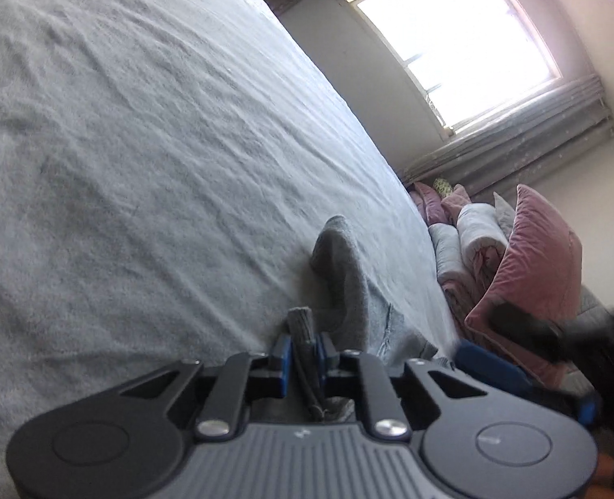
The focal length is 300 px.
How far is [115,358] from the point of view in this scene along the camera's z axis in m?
0.081

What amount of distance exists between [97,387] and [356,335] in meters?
0.152

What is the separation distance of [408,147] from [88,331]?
2.366 meters

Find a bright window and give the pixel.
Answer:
(459,51)

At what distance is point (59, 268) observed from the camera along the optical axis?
0.076 metres

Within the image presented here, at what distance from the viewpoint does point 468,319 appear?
72.8 centimetres

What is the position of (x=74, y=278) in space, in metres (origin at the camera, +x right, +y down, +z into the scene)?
(-0.078, 0.008, 0.080)

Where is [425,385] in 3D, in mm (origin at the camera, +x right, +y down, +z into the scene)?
(33, 37, 74)

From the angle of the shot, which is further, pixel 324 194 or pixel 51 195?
pixel 324 194

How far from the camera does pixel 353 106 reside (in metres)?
2.083

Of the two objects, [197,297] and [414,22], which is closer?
[197,297]

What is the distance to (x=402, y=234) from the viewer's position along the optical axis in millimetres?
658

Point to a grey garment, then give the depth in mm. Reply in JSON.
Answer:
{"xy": [348, 274], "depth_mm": 212}

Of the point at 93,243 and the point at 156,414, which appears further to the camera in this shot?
the point at 93,243

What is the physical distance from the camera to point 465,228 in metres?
1.018

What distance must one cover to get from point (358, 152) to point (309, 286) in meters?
0.551

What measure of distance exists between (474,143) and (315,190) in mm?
2113

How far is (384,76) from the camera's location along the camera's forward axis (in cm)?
196.1

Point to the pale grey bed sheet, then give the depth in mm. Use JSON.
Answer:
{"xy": [143, 144], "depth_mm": 137}

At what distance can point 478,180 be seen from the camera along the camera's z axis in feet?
6.634
